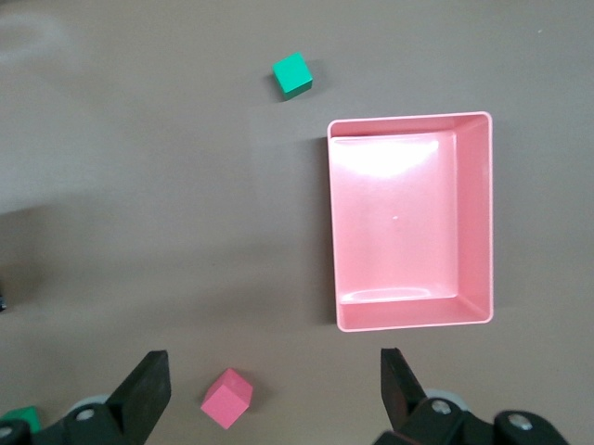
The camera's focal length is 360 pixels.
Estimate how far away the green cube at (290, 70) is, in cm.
54.9
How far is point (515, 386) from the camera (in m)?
0.671
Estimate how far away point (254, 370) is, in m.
0.671
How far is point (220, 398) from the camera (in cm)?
60.8
